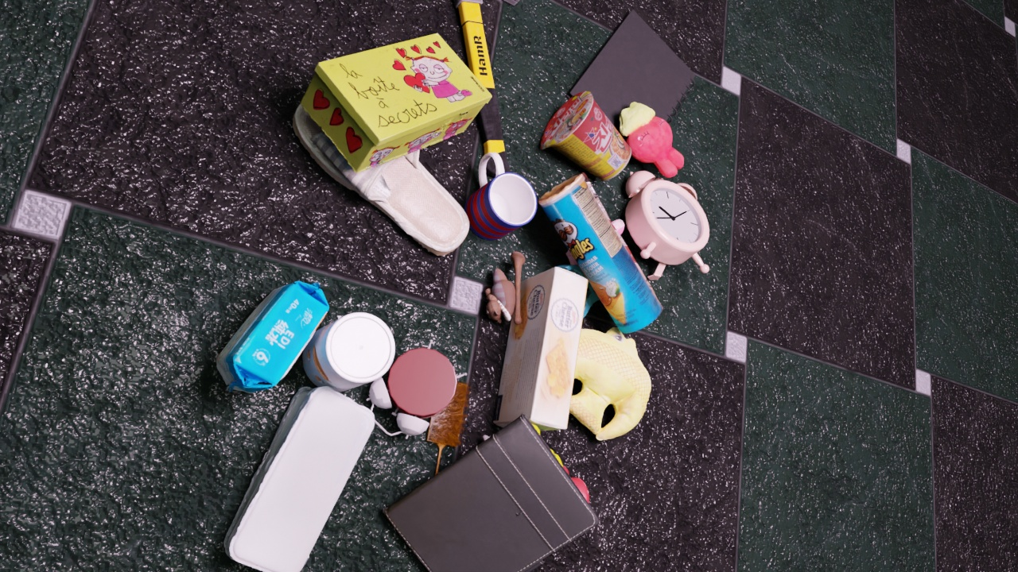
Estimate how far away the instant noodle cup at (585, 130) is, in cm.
110.2
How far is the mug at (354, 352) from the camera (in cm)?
84.8
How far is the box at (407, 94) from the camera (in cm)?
92.2
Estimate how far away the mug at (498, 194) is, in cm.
100.7
